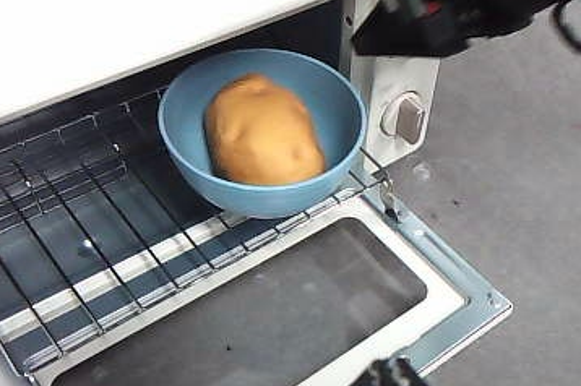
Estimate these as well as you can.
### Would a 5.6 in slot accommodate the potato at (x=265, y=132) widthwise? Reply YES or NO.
YES

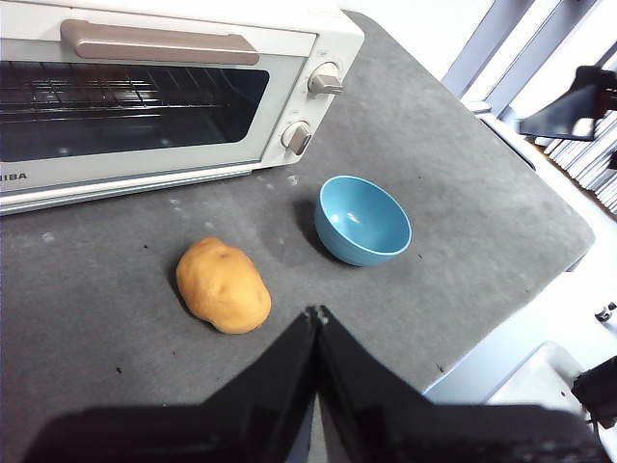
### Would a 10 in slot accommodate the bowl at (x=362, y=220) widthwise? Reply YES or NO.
YES

